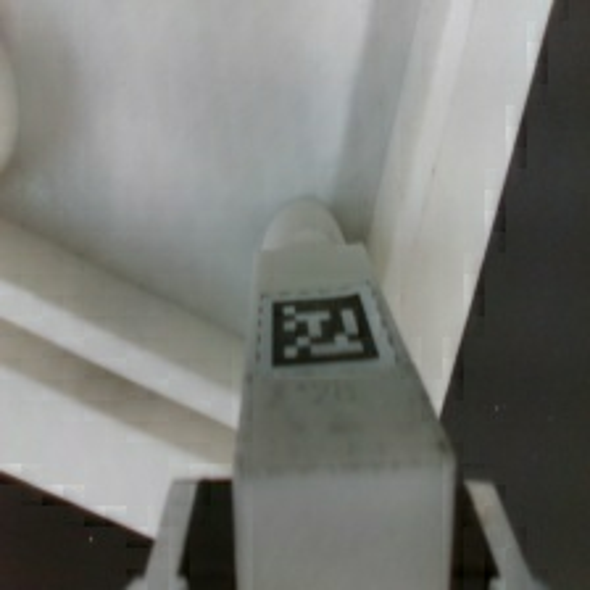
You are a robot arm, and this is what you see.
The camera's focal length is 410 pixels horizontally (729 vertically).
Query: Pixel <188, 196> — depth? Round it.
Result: 14 cm, roughly.
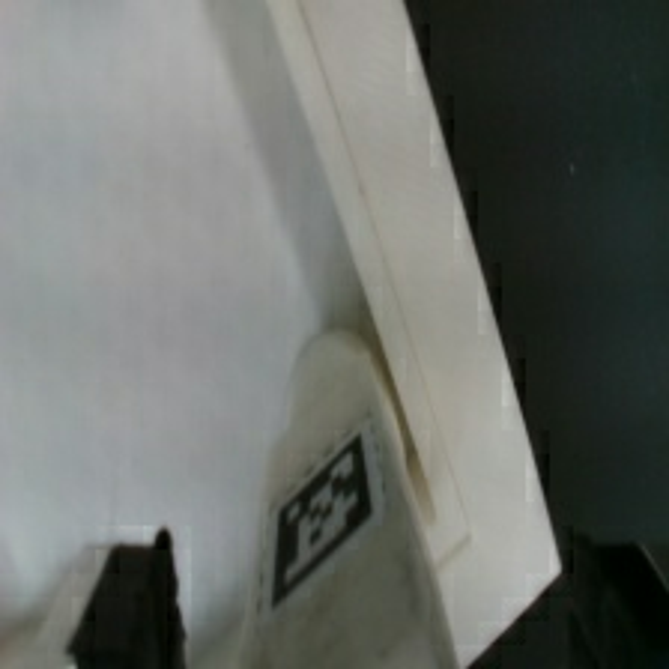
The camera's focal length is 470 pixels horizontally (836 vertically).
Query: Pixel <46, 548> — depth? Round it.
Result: 15 cm, roughly.
